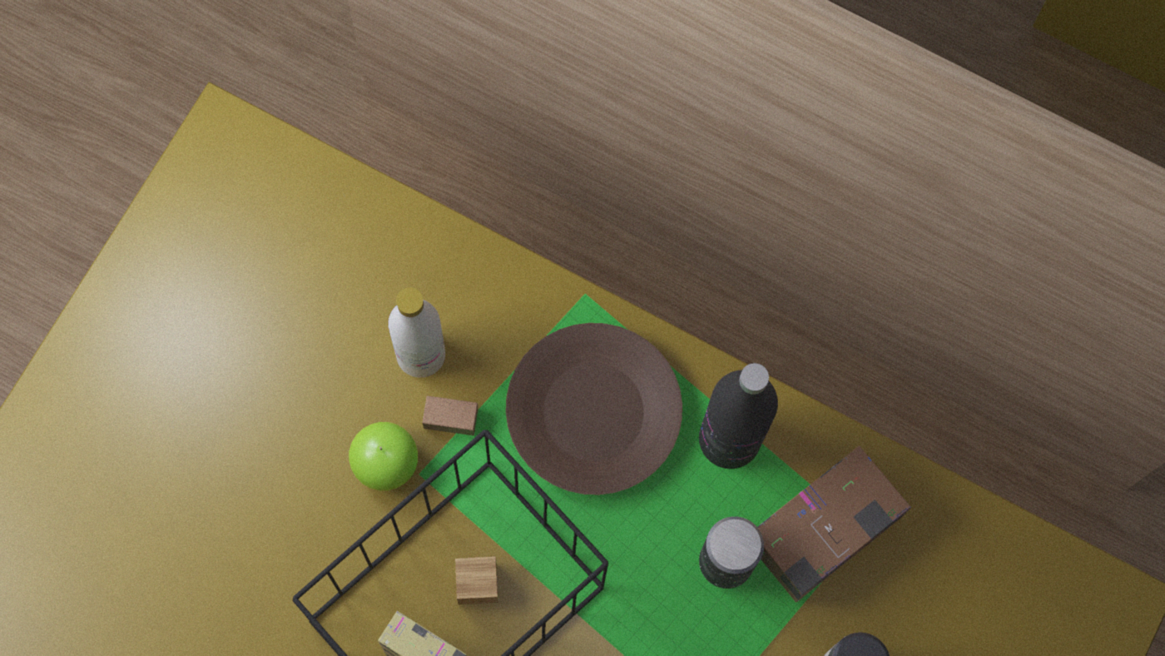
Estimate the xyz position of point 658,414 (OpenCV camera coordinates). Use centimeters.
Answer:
(9.2, 10.4, 252.1)

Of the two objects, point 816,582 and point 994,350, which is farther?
point 994,350

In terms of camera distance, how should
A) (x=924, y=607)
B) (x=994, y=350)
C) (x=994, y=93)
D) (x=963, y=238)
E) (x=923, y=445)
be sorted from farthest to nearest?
(x=923, y=445) > (x=994, y=350) > (x=963, y=238) > (x=924, y=607) > (x=994, y=93)

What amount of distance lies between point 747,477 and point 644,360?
0.189 metres

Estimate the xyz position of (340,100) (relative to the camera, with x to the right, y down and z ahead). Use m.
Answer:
(-0.397, -0.374, 3.416)

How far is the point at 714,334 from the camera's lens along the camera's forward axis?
332.1 centimetres

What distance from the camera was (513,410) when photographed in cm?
250.9

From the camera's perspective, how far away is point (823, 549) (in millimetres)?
2426

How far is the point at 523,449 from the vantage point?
8.186 feet

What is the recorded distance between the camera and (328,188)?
2.604 metres

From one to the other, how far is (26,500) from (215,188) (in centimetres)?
44.8

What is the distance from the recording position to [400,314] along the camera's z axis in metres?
2.347

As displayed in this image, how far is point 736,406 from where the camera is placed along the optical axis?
7.555 ft

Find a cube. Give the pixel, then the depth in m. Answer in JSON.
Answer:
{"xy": [476, 580], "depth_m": 2.425}

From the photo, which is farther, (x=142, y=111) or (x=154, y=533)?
(x=142, y=111)

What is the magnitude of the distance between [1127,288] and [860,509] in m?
0.455

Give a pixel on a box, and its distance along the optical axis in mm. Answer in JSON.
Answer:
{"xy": [450, 415], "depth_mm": 2494}

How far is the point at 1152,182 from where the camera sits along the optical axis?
7.498 feet

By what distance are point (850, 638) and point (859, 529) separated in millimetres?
148
